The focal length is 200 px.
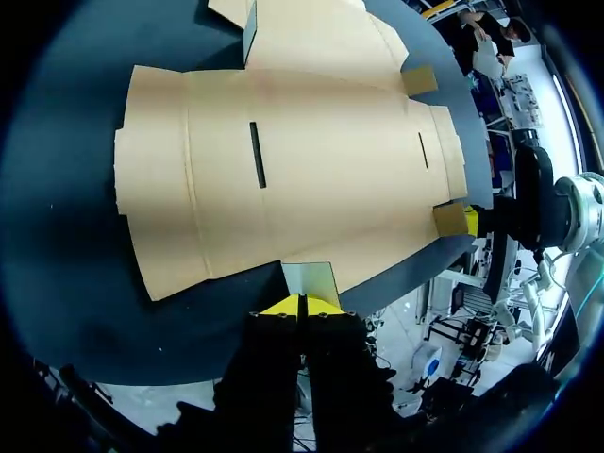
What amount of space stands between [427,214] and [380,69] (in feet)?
0.579

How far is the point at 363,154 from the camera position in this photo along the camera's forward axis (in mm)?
153

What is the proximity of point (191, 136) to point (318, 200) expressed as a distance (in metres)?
0.095

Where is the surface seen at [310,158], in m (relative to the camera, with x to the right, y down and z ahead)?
(0.005, -0.044, 0.133)

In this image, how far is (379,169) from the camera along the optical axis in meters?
0.161

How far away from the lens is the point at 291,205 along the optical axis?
0.129 m

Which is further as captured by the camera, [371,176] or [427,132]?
[427,132]

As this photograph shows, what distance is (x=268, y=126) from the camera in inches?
4.68

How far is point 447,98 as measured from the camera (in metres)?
0.248

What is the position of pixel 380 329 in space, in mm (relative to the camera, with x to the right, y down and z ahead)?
(594, 835, 1292)

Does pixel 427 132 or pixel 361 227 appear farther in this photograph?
pixel 427 132

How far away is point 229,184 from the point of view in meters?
0.112

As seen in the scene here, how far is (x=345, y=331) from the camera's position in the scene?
7.2cm

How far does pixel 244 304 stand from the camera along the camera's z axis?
0.120 meters

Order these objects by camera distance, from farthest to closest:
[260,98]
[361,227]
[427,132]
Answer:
[427,132] → [361,227] → [260,98]

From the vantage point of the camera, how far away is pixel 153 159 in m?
0.091

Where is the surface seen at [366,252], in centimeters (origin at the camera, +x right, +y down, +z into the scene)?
(5.2, 2.6, 15.9)

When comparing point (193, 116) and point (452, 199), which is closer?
point (193, 116)

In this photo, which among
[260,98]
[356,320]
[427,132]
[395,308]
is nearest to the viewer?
[356,320]

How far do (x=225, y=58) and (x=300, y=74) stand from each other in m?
0.061

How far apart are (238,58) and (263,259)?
0.489ft

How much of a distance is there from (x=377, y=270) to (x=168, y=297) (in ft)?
0.543

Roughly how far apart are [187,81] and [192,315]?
0.511 feet
